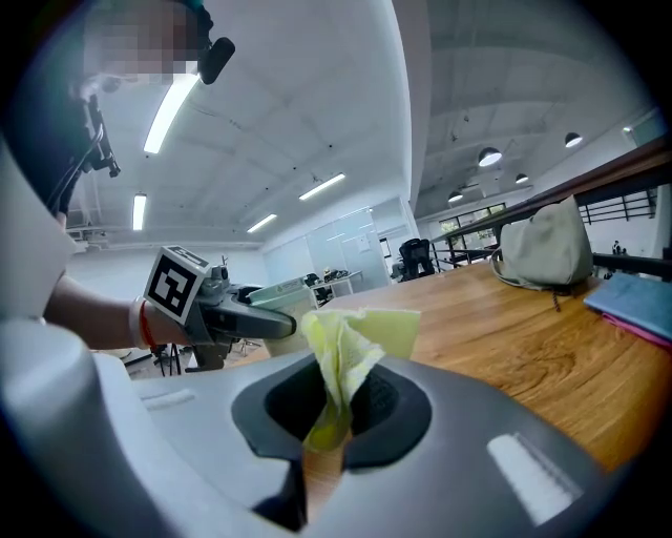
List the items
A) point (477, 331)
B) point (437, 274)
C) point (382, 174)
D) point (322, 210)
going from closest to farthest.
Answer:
point (477, 331), point (437, 274), point (382, 174), point (322, 210)

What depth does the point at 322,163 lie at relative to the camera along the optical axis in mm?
3568

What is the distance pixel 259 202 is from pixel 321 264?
107.86 inches

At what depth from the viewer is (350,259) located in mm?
4418

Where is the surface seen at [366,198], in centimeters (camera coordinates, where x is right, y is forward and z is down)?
(86.0, 403.9, -191.6)

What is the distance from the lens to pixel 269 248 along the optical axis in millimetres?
5570

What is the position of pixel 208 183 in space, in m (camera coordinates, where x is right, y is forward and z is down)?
(-2.992, 2.885, -2.019)

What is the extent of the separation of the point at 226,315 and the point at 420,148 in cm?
248.2

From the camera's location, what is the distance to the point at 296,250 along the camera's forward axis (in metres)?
5.103

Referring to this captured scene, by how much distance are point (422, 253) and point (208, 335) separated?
9.325ft

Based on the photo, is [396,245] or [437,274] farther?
[396,245]

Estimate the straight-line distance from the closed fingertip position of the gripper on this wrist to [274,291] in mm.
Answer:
101

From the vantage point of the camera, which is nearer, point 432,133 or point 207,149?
point 207,149

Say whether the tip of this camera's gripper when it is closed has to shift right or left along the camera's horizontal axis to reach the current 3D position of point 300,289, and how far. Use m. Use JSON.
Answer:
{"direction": "left", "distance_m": 0.033}

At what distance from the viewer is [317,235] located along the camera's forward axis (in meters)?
4.773

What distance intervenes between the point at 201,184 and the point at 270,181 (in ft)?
5.664

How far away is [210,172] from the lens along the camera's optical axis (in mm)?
2637

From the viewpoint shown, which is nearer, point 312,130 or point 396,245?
point 312,130

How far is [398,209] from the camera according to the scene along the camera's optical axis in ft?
12.680

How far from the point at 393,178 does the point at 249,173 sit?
3.620 meters

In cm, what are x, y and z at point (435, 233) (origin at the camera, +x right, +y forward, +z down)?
(374.7, 530.0, -131.2)

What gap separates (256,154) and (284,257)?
10.780 ft

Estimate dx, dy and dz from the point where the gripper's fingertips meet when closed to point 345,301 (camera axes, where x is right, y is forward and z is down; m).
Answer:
(0.070, 0.809, 0.136)

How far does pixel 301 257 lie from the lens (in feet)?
16.549

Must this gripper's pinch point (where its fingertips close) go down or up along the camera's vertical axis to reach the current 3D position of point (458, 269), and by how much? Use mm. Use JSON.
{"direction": "up", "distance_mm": 49}

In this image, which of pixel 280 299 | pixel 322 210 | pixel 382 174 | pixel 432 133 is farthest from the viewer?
pixel 322 210

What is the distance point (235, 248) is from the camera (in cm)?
504.7
